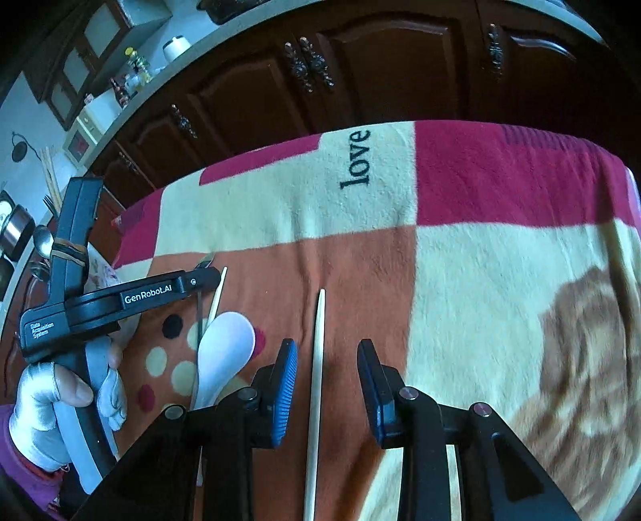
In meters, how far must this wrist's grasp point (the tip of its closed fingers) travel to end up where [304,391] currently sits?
0.037

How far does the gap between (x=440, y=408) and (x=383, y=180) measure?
16.4cm

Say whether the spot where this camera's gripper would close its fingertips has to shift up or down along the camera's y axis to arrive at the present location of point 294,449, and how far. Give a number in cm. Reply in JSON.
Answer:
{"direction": "down", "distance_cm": 6.4}

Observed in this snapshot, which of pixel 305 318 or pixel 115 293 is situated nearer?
pixel 115 293

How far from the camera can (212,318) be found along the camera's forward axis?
20.0 centimetres

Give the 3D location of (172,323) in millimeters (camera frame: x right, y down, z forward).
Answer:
(-155, 40, 220)

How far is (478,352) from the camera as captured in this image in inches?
4.74

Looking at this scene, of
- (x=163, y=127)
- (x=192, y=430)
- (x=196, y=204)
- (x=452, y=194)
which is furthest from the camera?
(x=163, y=127)

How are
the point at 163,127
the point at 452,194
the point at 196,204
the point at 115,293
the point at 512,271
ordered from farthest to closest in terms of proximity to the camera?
the point at 163,127
the point at 196,204
the point at 452,194
the point at 512,271
the point at 115,293

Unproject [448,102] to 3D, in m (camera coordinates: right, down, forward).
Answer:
(0.288, -0.416, 0.394)

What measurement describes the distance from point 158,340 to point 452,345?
0.264 metres

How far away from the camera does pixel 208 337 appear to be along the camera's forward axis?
0.597ft

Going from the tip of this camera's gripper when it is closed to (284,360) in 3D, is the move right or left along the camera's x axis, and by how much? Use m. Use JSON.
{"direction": "left", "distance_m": 0.018}

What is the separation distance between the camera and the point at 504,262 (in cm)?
13.5

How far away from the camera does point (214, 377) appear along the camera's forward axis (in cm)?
16.1

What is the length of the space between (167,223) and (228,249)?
13.8 cm

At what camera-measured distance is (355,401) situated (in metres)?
0.132

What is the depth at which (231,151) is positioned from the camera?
0.651 m

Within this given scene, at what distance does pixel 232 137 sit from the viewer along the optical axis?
0.604m

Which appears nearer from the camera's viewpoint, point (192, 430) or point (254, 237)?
point (192, 430)

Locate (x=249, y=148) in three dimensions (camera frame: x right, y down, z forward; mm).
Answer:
(-217, -406, 636)

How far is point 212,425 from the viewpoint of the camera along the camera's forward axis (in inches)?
2.54

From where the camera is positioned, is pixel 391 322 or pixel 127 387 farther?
pixel 127 387

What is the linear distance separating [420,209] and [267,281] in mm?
134

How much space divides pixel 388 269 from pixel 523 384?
0.390ft

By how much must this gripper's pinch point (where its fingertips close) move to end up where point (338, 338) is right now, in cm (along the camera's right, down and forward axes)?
(0.9, -0.2, 2.8)

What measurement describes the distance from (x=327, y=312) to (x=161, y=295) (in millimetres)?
113
